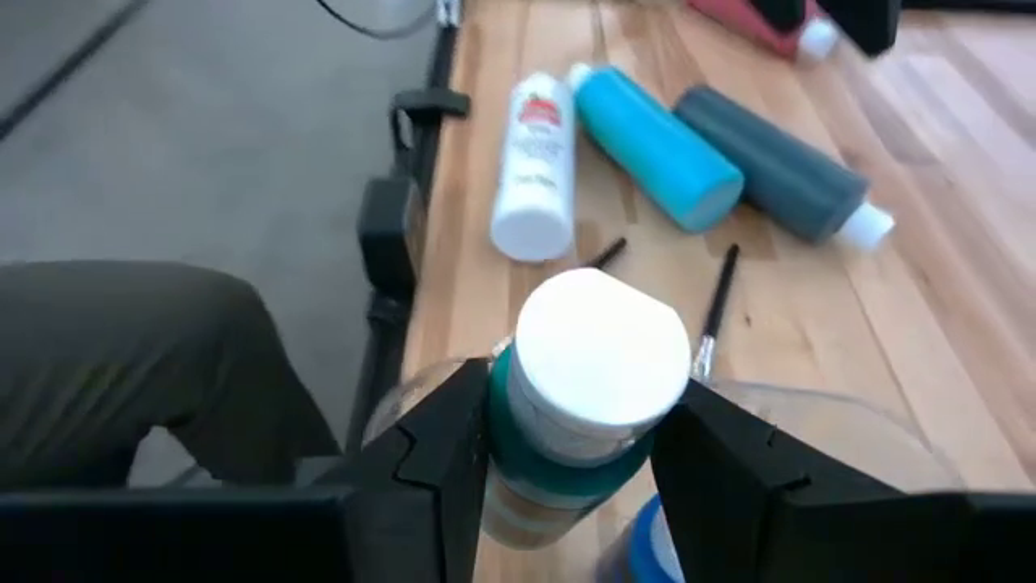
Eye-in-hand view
(1) How wide is the white tube seen at 534,146, so I know how far to open the claw, in centimeters? Leave out the unit.
Solution: 4.5
(2) The light blue bottle seen at 658,146 width, in centimeters? Leave out the unit.
Solution: 4.8
(3) In three-dimensional space, how far apart are the light blue bottle seen at 658,146 and the white tube seen at 534,146, in centimeters? Leave out the unit.
Solution: 8.4
(4) What depth does the camera see the white tube seen at 534,146 at, in centimeters? Leave out the unit.
Solution: 32.3
(5) Checking: how far is the white cap seen at 601,352 from my camera right now, in centimeters? Leave out the unit.
Solution: 8.0
(6) For the teal paint bottle seen at 586,389 and the dark teal bottle seen at 777,146, which is farther from the camera?
Solution: dark teal bottle
